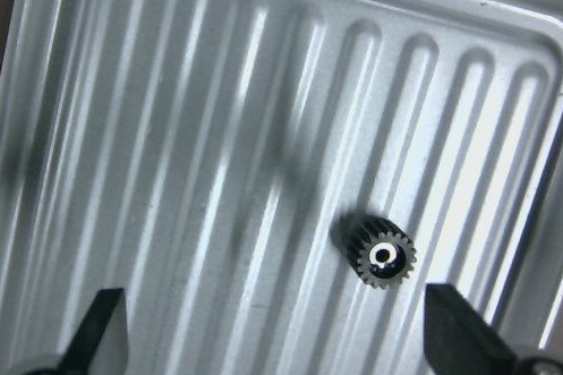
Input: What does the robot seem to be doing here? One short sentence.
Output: It looks like it's lining up to pick a small gear out of a metal tray.
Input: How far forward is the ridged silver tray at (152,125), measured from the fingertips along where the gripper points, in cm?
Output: Approximately 2.3 cm
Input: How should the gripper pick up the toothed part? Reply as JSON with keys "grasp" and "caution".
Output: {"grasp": "close the fingers on opposite sides of the toothed outer surface", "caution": "keep the fingertips from catching on the raised ridges underneath"}
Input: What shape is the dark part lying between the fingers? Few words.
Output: Short cylinder with teeth around it
